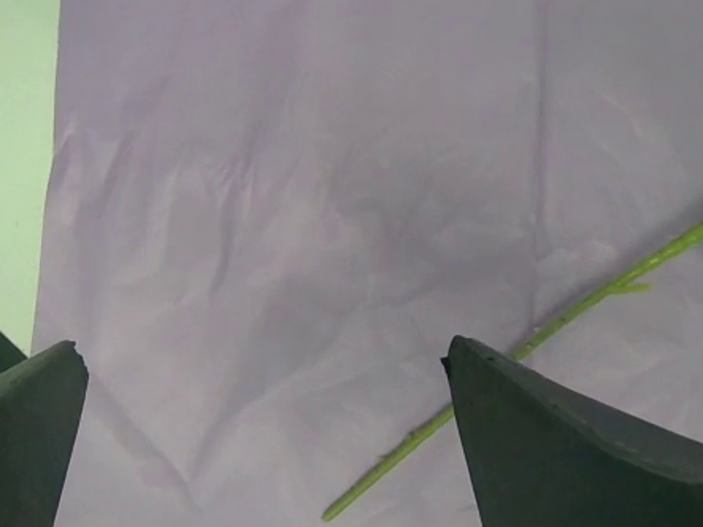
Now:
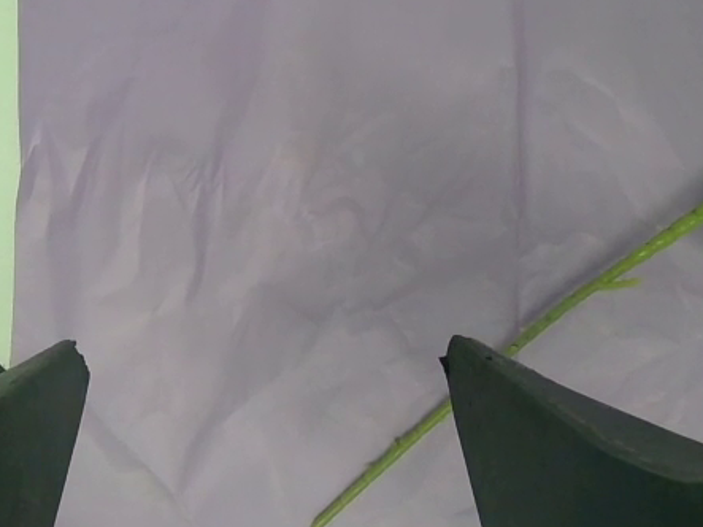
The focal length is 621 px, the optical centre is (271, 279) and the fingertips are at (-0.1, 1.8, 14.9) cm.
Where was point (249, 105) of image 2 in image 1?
[282, 108]
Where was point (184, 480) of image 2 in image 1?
[198, 468]
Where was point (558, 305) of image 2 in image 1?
[571, 307]
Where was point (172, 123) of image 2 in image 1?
[205, 120]
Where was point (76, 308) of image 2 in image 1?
[100, 296]
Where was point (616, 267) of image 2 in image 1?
[629, 273]
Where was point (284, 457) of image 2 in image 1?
[299, 448]
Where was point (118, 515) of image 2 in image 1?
[130, 501]
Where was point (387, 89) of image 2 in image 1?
[415, 99]
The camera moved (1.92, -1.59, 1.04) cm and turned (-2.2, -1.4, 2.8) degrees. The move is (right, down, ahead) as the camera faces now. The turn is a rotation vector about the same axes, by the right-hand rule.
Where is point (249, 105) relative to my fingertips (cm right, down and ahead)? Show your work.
Match in image 1: (282, 108)
Lens distortion: small
With the camera's turn undone = (282, 108) rotated by (2.2, 1.4, -2.8) degrees = (288, 81)
Shift in x = 288 - 249 = 39 px
Pixels from centre = 288 - 271 = 17 px
Depth = (focal length * move right - pixels from centre * move ahead) / shift = (621 * 1.92 - 17 * 1.04) / 39 = (1192.32 - 17.68) / 39 = 1174.64 / 39 = 30.1 cm
Right of the camera = (x - centre x) * depth / focal length = (249 - 271) * 30.1 / 621 = -1.1 cm
Down from the camera = (y - centre y) * depth / focal length = (105 - 279) * 30.1 / 621 = -8.4 cm
Offset = (right, down, depth) - fingertips = (-1.1, -8.4, 30.1) - (-0.1, 1.8, 14.9) = (-1.0, -10.2, 15.2) cm
Is that point where the fingertips would close? no
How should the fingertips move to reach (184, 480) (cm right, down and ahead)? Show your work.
Match in image 1: (198, 468)
Lens distortion: small
With the camera's turn undone = (198, 468) rotated by (2.2, 1.4, -2.8) degrees = (223, 445)
Shift in x = 223 - 184 = 39 px
Pixels from centre = 223 - 271 = -48 px
Depth = (focal length * move right - pixels from centre * move ahead) / shift = (621 * 1.92 - (-48) * 1.04) / 39 = (1192.32 - (-49.92)) / 39 = 1242.24 / 39 = 31.9 cm
Right of the camera = (x - centre x) * depth / focal length = (184 - 271) * 31.9 / 621 = -4.5 cm
Down from the camera = (y - centre y) * depth / focal length = (480 - 279) * 31.9 / 621 = 10.3 cm
Offset = (right, down, depth) - fingertips = (-4.5, 10.3, 31.9) - (-0.1, 1.8, 14.9) = (-4.4, 8.5, 17.0) cm
Is that point where the fingertips would close? no
